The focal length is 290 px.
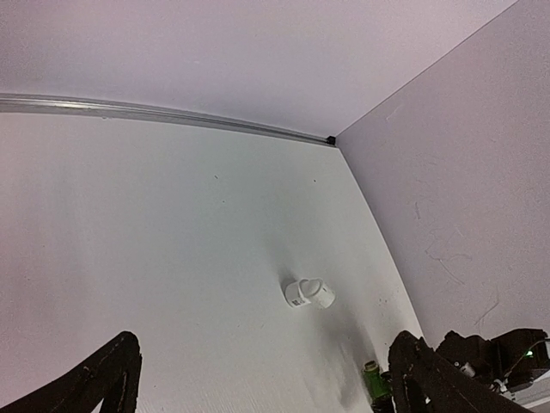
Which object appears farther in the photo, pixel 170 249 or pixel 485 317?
pixel 485 317

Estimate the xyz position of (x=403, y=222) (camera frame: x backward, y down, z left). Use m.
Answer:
(-0.716, 0.056, -0.358)

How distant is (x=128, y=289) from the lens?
27.8 centimetres

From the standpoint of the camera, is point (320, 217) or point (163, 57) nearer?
point (163, 57)

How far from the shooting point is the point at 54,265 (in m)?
0.24

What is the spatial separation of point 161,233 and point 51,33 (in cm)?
29.1

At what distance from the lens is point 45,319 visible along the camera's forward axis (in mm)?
206

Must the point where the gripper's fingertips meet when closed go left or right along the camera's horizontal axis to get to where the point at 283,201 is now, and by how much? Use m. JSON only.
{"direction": "right", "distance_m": 0.027}

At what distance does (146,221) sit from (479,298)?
0.75 meters

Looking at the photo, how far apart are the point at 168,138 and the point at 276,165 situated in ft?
0.73

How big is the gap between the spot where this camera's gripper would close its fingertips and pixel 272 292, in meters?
0.32

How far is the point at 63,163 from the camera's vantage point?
11.34 inches

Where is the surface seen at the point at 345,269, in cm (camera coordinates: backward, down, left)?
(-54.6, 13.3, -15.0)

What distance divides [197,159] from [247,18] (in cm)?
22.6

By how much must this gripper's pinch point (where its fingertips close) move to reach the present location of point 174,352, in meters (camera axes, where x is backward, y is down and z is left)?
(-0.181, 0.110, 0.101)

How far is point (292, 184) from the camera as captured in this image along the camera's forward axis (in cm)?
56.8

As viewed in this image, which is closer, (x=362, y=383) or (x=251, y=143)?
(x=362, y=383)

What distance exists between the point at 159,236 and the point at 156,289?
0.218 feet

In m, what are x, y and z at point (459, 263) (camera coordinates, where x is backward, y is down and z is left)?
(-0.615, 0.156, -0.480)

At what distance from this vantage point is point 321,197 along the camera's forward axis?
24.30 inches

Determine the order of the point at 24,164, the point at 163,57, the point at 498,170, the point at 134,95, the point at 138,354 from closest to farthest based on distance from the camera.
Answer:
the point at 138,354, the point at 24,164, the point at 163,57, the point at 134,95, the point at 498,170

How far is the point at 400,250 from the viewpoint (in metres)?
0.72

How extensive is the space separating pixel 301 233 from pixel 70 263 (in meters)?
0.37

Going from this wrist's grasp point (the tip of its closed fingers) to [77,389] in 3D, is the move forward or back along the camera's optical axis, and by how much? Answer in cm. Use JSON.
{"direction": "back", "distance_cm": 3.9}

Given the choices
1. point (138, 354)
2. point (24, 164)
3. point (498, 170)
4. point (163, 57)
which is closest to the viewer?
point (138, 354)

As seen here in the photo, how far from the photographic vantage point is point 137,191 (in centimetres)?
34.3

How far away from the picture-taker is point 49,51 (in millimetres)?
264
